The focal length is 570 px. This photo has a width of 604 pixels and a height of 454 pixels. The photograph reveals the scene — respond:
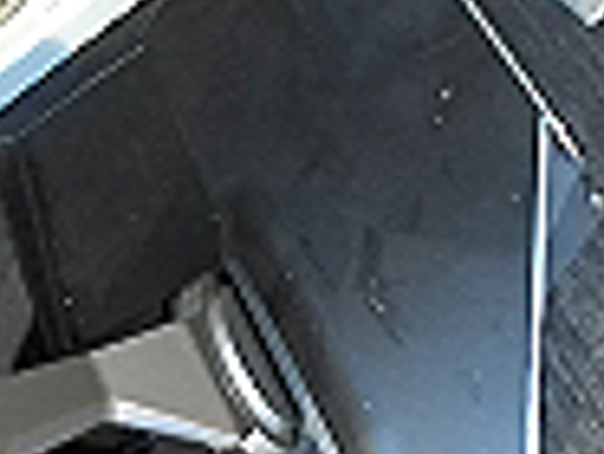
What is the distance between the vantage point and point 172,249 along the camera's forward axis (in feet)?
1.572

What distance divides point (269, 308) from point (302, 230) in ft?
0.203

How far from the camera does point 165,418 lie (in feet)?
0.909

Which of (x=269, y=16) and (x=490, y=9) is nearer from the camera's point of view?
(x=269, y=16)

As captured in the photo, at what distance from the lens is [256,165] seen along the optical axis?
1.445 feet

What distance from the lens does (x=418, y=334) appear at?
1.267 ft

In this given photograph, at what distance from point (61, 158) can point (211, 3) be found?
0.704 ft

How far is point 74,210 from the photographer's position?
1.722 ft

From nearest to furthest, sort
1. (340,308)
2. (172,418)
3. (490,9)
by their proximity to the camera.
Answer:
1. (172,418)
2. (340,308)
3. (490,9)

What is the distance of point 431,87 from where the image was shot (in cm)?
41.0

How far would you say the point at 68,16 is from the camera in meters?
0.736

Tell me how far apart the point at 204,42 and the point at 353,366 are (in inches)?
11.36

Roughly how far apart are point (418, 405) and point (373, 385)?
3.1 cm

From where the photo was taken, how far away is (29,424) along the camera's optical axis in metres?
0.208

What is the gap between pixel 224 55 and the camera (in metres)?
0.465

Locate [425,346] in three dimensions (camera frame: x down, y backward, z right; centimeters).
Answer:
(8.0, -38.4, 8.1)

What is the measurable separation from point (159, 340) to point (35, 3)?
2.023 feet

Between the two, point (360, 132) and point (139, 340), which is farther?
point (360, 132)

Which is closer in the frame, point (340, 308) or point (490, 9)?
point (340, 308)

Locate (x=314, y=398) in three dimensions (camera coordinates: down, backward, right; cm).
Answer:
(11.8, -39.0, 0.8)

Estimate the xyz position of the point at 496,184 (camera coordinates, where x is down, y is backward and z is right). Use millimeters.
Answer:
(-28, -388, 128)

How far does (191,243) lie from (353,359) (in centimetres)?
17.1

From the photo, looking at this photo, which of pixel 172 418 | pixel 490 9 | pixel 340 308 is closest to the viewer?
pixel 172 418
